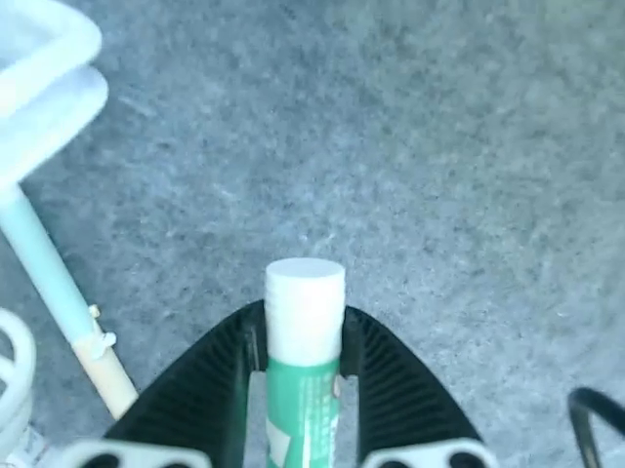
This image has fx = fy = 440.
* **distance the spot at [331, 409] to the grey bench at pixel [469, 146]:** 4 inches
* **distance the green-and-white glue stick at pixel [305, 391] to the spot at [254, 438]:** 4 inches
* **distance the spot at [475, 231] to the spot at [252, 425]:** 5 inches
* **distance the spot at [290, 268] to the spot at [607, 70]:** 5 inches
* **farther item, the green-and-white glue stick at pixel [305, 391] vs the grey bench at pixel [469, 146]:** the grey bench
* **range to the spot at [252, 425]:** 8 inches
